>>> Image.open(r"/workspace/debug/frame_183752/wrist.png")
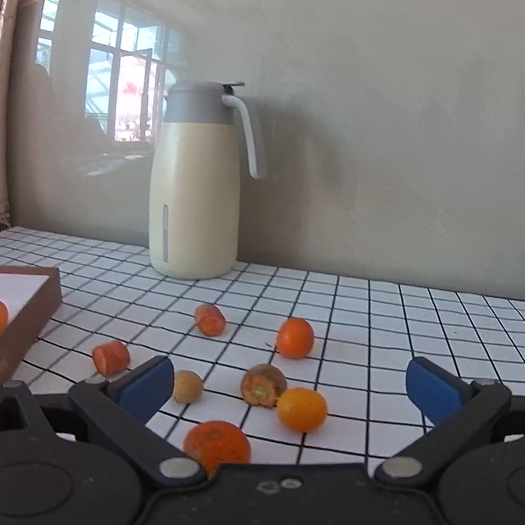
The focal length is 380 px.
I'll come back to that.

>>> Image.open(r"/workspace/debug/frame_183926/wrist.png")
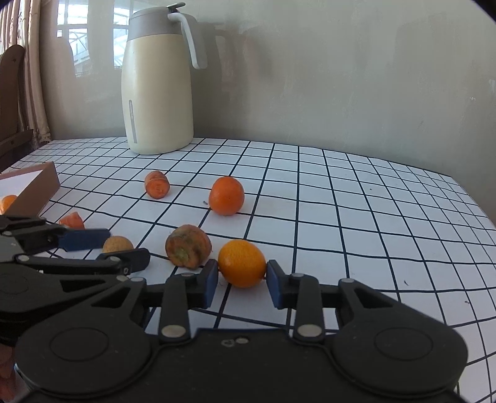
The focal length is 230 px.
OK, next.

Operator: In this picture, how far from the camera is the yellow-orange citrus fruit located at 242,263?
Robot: Its depth is about 138 mm.
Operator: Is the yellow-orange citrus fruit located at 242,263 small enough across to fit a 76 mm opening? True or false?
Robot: true
